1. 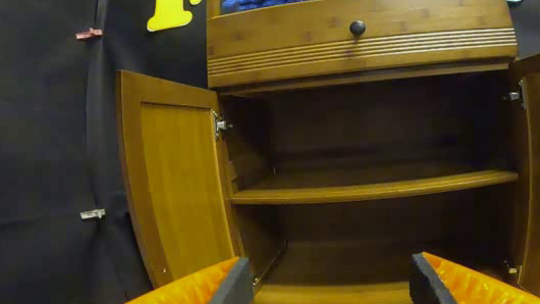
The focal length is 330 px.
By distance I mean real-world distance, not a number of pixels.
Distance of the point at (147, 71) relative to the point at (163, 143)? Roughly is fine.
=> 78 centimeters
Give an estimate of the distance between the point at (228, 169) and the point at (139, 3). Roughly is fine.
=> 90 centimeters
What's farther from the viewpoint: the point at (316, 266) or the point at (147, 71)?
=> the point at (147, 71)
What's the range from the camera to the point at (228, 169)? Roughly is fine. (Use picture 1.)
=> 62 centimeters
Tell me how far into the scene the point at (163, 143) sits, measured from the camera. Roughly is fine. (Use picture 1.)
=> 41 centimeters
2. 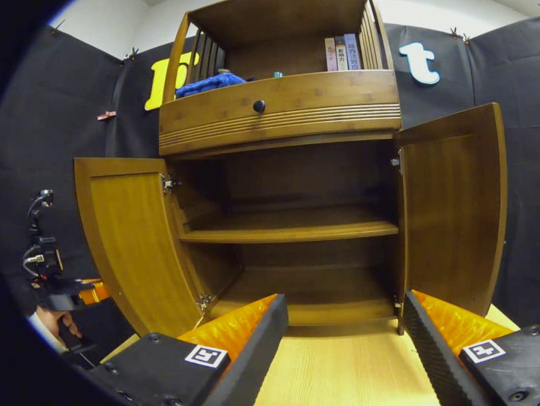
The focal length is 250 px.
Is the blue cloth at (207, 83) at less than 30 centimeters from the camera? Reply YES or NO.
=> NO
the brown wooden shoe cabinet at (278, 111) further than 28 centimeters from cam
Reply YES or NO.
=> YES
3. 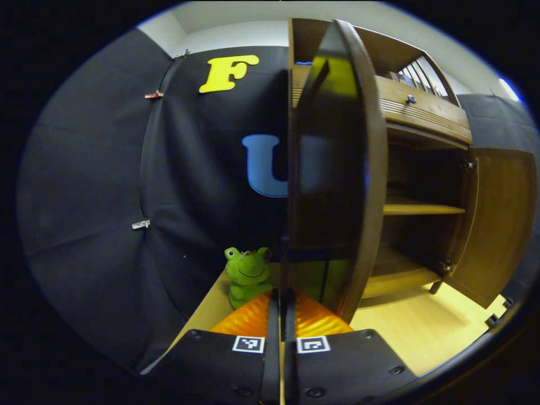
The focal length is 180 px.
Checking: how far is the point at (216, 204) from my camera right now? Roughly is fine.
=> 79 centimeters
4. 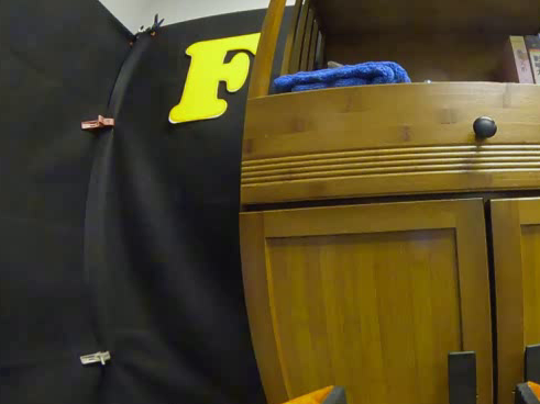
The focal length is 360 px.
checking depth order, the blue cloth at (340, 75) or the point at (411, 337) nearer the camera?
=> the point at (411, 337)
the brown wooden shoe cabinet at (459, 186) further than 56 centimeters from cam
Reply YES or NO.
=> NO
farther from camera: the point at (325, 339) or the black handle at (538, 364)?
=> the point at (325, 339)
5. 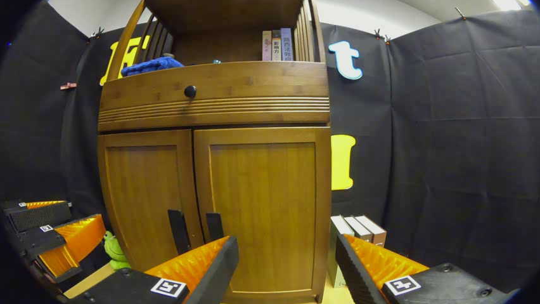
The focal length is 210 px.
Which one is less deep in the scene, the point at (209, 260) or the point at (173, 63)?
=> the point at (209, 260)
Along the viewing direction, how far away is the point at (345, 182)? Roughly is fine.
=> 100 centimeters
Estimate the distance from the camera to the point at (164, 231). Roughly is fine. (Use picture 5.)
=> 39 centimeters
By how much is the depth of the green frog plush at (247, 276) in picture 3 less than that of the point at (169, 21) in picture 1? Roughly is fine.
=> 57 centimeters
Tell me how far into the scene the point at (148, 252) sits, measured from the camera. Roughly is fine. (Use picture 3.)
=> 70 centimeters
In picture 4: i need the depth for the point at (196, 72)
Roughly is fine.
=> 101 centimeters
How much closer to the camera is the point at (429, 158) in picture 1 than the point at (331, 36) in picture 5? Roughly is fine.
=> 24 centimeters
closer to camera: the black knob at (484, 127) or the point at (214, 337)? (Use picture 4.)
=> the black knob at (484, 127)
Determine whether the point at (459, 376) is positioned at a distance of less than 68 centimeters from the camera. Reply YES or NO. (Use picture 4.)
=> YES
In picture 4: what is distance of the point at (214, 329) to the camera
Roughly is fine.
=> 88 centimeters
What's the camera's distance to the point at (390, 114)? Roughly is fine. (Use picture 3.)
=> 29 centimeters
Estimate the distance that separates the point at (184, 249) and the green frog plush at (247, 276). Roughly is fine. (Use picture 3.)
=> 50 centimeters
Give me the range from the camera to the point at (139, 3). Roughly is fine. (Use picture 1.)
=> 106 centimeters
